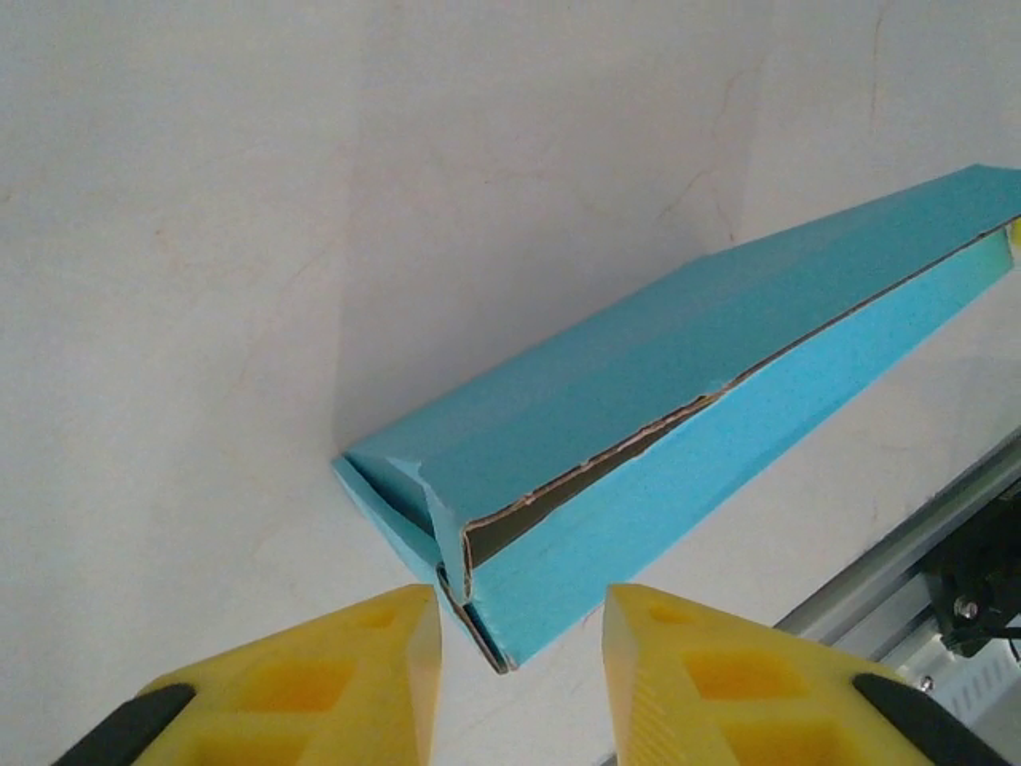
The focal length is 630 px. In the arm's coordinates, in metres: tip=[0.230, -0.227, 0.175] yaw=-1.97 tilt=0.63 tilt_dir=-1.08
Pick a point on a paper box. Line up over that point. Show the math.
Paper box: pixel (638, 433)
Where the gripper would land: (460, 569)
Offset right in the image ≈ 0.040 m
Offset up in the image ≈ 0.026 m
Image right, in the arm's axes = (cos(yaw), sin(yaw)) = (cos(-1.97), sin(-1.97)) = (-0.389, -0.921)
Image up, in the arm's axes = (-sin(yaw), cos(yaw)) = (0.921, -0.389)
Move = offset right × image right + offset up × image up = 0.040 × (-0.389, -0.921) + 0.026 × (0.921, -0.389) = (0.008, -0.047) m
New position = tip + move = (0.230, -0.227) + (0.008, -0.047) = (0.238, -0.274) m
Length of the move = √(0.008² + (-0.047)²) = 0.048 m
Already lined up (within 0.02 m)? 0.048 ≥ 0.02, so no
